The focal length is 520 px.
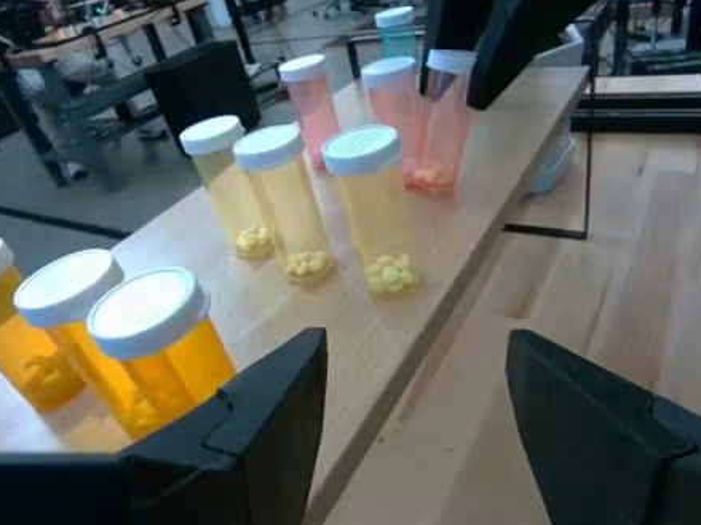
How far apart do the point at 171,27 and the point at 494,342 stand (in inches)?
159.24

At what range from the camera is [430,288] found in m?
0.198

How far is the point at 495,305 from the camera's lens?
39.0 cm

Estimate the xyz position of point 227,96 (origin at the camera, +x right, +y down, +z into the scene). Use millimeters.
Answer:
(-762, -1035, 3272)

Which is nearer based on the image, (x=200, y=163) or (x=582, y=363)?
(x=582, y=363)

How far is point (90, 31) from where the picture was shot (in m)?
3.012

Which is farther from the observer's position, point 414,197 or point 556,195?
point 556,195

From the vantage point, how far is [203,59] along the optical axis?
10.173 feet

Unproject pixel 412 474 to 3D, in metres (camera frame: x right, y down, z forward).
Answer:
(0.036, 0.122, 0.293)

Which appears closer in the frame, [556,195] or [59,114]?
[556,195]

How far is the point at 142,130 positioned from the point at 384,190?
3.932m

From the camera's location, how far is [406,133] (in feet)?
0.847

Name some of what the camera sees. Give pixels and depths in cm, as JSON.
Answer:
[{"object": "green-tinted bottle", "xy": [393, 31], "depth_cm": 34.9}]

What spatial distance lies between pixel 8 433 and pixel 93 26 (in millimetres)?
3496

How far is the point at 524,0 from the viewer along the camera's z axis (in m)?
0.165

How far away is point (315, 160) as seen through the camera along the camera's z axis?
1.023 ft

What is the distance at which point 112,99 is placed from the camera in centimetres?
317.7

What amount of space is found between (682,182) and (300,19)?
5486 mm
